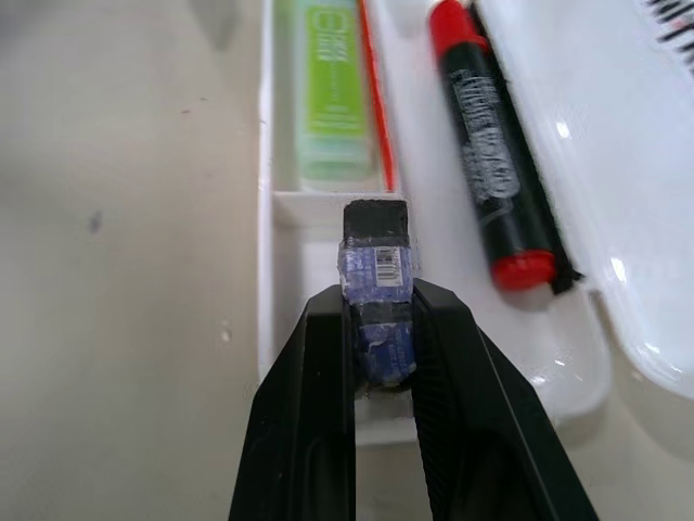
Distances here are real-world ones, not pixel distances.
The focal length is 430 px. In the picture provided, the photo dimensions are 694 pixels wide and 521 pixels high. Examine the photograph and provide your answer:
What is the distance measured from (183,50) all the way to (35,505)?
0.537 feet

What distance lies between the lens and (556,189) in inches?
5.21

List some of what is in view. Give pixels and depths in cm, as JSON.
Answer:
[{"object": "small dark block", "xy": [375, 284], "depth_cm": 8.9}]

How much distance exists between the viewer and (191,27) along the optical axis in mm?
182

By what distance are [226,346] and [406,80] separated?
0.402 feet

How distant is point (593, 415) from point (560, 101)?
3.93 inches

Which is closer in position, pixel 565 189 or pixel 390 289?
pixel 390 289

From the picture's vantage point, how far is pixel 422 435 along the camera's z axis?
77mm

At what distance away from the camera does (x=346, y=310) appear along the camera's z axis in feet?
0.273

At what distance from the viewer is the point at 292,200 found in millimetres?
131

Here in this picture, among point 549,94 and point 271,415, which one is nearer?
point 271,415

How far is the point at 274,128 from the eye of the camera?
151mm

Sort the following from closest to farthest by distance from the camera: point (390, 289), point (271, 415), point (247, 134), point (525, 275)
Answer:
point (271, 415)
point (390, 289)
point (525, 275)
point (247, 134)

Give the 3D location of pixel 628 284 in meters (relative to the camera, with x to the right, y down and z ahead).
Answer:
(0.079, 0.007, 0.117)

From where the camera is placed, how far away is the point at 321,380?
0.065m

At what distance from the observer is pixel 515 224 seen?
0.122 meters

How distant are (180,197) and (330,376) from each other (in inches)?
3.94

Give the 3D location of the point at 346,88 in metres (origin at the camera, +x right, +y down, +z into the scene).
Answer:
(0.002, -0.056, 0.138)
